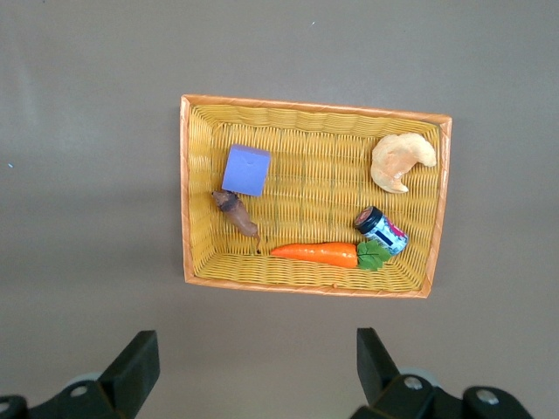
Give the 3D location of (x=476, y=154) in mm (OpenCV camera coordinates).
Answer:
(324, -93, 557)

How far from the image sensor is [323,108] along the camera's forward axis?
0.47 metres

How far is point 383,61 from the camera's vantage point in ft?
1.74

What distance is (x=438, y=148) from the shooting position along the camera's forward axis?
1.637 feet

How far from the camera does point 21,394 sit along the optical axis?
61.5cm

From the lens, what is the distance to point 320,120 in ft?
1.65

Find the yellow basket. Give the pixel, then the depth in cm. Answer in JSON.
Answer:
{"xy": [185, 193], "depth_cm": 49.2}

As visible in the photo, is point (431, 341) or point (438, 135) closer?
point (438, 135)

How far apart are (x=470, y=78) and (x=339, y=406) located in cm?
61.8

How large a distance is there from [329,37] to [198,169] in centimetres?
28.8

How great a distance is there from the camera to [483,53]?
0.53m

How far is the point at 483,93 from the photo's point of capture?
0.54 m

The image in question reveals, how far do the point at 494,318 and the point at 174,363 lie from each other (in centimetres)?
58.9

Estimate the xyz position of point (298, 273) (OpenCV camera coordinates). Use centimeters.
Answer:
(2.7, 10.3, 55.3)

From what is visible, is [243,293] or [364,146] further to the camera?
[243,293]

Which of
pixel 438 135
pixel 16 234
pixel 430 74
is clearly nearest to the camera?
pixel 438 135

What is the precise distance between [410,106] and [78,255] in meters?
0.61

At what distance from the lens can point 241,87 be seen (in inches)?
20.99
